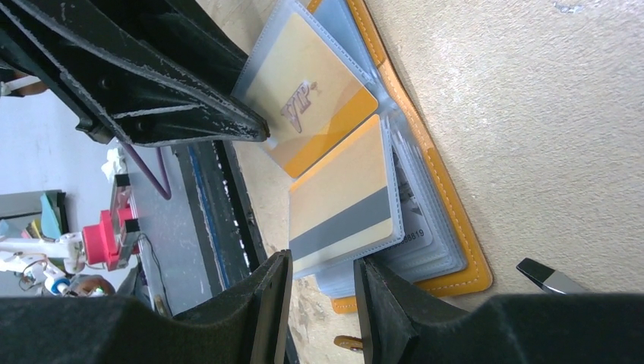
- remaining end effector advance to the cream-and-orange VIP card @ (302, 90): 60 millimetres
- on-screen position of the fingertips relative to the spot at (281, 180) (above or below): Below
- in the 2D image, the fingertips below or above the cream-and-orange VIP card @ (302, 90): Below
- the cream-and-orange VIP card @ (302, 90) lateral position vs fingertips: Left by 10 millimetres
